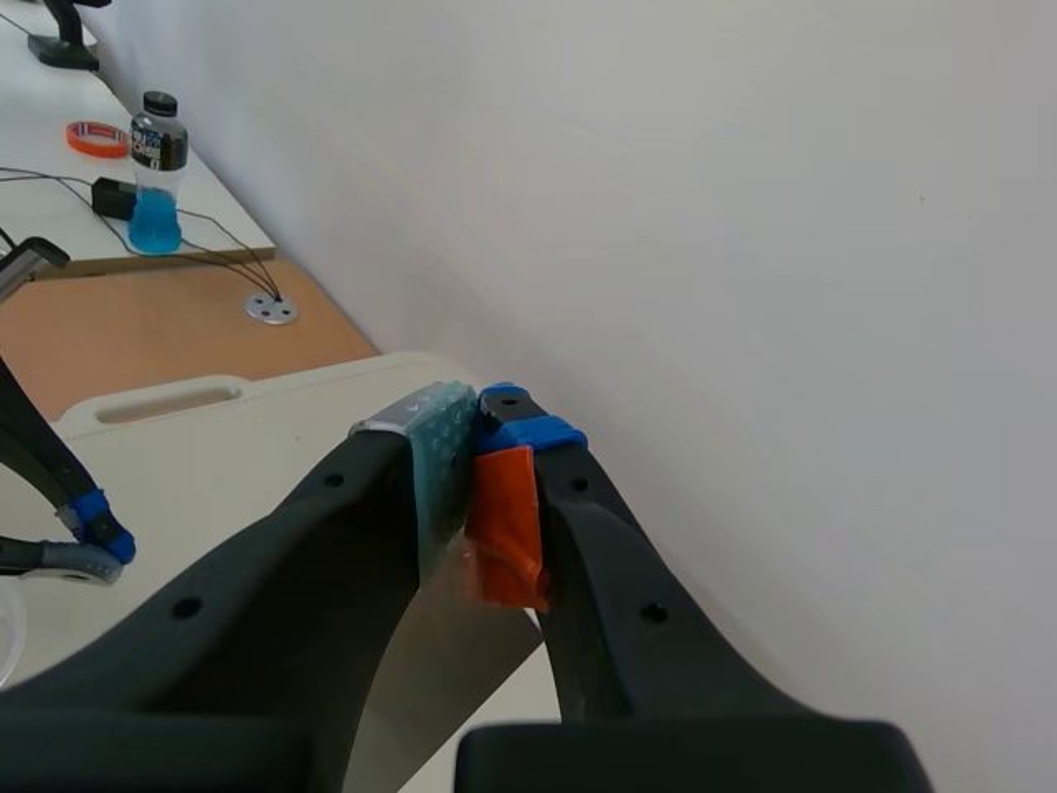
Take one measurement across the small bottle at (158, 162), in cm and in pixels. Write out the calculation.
True size ≈ 22.3 cm
Opposite edges: (157, 253), (160, 93)
Size in pixels = √((160 - 157)² + (253 - 93)²) = 160 px
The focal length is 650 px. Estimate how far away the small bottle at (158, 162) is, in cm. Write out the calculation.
Distance from the camera = focal length · true size / size in pixels = 650 · 22.3 / 160 = 90.6 cm
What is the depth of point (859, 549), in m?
0.57
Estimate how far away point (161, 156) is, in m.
0.84
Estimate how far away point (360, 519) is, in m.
0.09
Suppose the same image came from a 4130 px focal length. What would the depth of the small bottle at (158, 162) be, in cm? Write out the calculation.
Distance from the camera = focal length · true size / size in pixels = 4130 · 22.3 / 160 = 575.6 cm
